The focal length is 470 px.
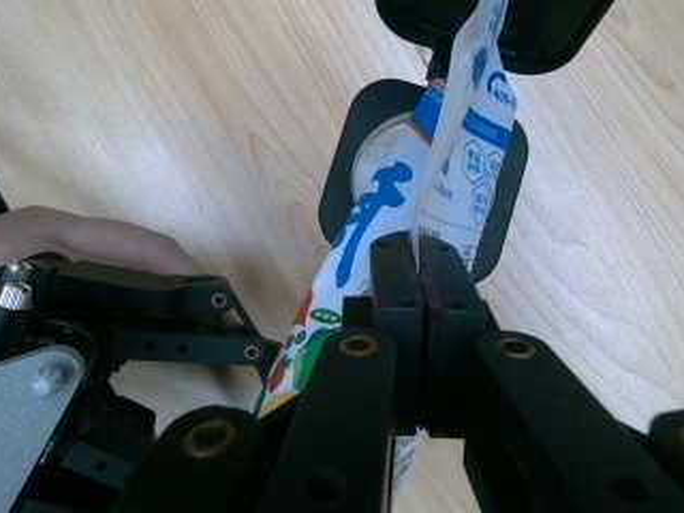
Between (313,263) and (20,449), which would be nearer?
(20,449)

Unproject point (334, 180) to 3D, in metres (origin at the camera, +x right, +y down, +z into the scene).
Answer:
(-0.003, -0.030, 0.182)

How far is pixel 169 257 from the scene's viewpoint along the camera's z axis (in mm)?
190

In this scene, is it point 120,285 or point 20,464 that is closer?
point 20,464

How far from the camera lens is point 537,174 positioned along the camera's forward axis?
0.259 m

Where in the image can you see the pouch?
(454,161)

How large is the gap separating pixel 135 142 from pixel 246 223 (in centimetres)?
8.0

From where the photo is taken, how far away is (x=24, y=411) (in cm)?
10.0

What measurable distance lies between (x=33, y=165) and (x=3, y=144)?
0.022 m

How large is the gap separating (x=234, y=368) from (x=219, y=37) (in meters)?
0.191

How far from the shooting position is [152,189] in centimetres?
27.1

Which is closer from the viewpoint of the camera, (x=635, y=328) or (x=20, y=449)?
(x=20, y=449)

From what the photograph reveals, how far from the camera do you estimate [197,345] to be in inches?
6.38

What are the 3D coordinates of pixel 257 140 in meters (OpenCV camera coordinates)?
(-0.048, -0.067, 0.269)

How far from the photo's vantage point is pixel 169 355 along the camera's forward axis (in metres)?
0.161

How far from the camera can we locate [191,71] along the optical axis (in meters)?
0.273

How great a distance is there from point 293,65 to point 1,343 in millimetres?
210

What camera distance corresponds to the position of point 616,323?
9.94 inches
